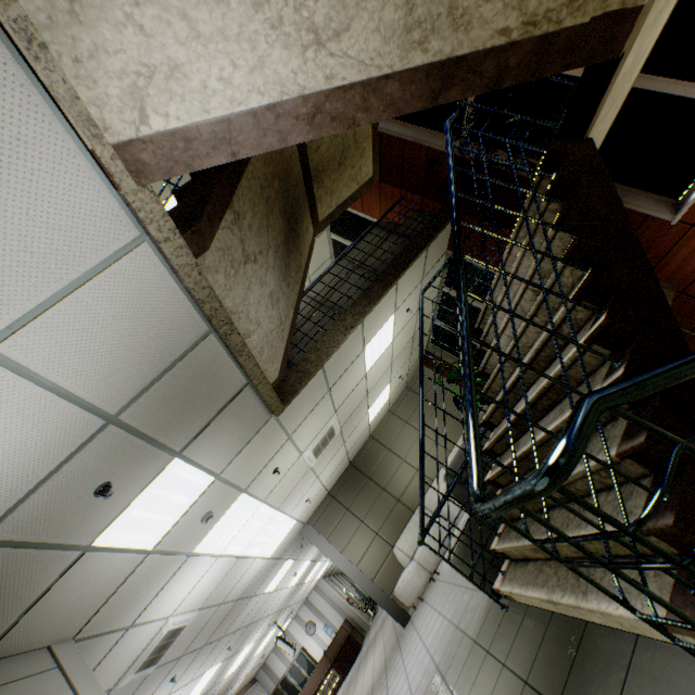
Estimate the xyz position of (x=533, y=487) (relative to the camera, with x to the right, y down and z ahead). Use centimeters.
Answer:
(50, 38, 94)

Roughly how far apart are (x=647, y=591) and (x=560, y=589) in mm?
1582

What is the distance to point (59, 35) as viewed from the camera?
53.0 inches

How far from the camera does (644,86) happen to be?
3982 mm

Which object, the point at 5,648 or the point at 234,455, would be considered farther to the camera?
the point at 234,455

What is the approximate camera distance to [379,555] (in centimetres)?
885

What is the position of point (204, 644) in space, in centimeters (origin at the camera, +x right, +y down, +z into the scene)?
(-305, 635, 743)

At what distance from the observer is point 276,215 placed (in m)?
4.28

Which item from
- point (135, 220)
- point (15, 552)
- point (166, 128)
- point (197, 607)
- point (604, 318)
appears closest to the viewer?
point (166, 128)

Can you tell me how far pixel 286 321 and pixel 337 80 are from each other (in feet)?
11.1

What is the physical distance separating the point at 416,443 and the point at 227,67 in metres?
9.94

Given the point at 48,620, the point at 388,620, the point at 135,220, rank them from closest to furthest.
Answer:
the point at 135,220
the point at 48,620
the point at 388,620

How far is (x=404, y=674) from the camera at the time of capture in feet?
18.4

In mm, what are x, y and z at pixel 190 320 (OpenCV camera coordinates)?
(-1230, -209, 2725)

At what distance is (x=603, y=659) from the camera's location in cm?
186

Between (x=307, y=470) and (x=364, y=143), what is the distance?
6377mm

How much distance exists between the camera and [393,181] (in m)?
7.00

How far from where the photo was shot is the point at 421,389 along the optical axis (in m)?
4.52

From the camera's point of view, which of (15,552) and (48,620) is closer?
(15,552)

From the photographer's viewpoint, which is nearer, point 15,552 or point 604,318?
point 604,318

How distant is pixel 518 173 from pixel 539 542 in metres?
5.65

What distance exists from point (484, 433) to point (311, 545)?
9573mm

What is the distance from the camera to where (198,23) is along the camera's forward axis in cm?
145
